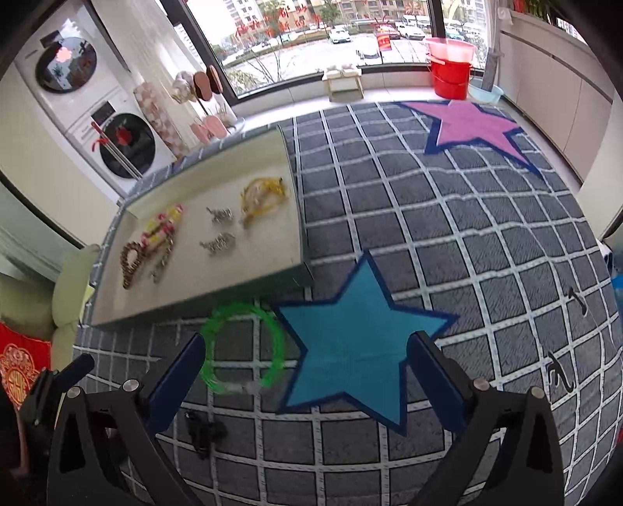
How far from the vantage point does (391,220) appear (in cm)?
19.4

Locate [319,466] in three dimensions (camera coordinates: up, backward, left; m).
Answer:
(-0.135, -0.119, -0.010)

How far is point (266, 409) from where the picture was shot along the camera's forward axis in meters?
0.149

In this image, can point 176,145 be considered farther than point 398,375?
Yes

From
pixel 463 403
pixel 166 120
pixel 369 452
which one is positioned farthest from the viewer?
pixel 166 120

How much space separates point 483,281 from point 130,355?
1.156 feet

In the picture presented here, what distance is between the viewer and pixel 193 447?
14.3cm

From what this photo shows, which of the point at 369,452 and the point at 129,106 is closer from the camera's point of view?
the point at 369,452

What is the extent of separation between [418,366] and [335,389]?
73 millimetres

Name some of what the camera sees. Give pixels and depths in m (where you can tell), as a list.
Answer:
- pink-yellow bead bracelet (163, 225)
- checked grey cloth (447, 240): 0.169 m
- brown bead bracelet (131, 263)
- pink star (466, 123): 0.229 m
- shallow cream tray (202, 300): 0.175 m
- yellow hair tie (263, 196)

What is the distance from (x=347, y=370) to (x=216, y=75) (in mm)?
1862

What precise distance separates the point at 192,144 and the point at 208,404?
2072 millimetres

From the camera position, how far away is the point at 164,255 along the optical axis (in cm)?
24.9

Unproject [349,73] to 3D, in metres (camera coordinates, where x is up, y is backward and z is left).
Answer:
(1.310, -1.219, -0.300)

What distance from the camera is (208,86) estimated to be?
1.179 m

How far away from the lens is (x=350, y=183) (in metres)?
0.227

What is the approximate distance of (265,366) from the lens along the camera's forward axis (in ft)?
0.543

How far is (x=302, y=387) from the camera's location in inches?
5.95
